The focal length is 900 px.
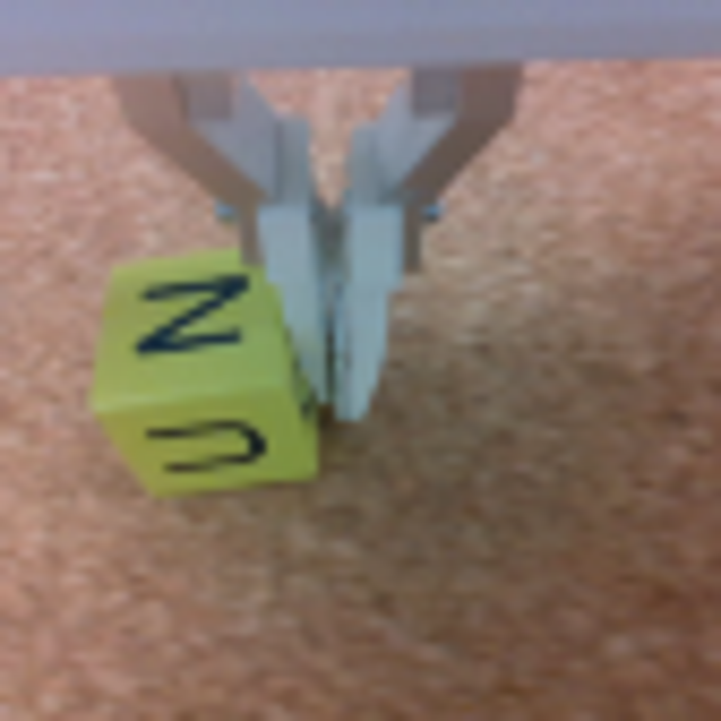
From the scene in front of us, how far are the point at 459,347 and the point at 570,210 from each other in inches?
1.80

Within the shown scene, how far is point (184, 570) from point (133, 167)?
0.12 m

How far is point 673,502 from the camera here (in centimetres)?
16.8

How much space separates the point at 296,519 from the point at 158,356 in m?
0.04

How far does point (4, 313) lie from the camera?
0.22 metres

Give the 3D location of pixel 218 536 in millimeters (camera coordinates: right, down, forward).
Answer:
(-29, 34, 177)

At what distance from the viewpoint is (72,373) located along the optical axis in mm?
203

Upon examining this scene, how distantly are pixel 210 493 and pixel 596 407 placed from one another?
79 mm

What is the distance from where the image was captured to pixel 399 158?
19.3cm

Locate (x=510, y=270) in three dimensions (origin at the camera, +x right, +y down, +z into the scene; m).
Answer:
(0.032, -0.021, 0.203)

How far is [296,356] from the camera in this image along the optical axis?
8.70 inches

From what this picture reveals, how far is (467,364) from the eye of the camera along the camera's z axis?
0.19 meters

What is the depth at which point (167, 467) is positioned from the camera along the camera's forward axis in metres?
0.17

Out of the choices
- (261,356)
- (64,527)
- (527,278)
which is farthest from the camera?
(527,278)

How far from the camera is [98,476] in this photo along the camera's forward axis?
187mm

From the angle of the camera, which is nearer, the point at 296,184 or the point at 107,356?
the point at 107,356

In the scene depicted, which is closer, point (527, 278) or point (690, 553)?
point (690, 553)

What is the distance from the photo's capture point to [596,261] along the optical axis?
0.20m

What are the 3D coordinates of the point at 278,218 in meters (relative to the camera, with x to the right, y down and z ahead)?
(-0.020, -0.031, 0.198)

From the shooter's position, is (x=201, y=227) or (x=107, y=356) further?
(x=201, y=227)

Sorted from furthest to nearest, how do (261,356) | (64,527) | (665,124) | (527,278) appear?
1. (665,124)
2. (527,278)
3. (64,527)
4. (261,356)

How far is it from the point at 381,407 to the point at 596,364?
0.04 metres

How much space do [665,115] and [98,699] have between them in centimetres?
18.1
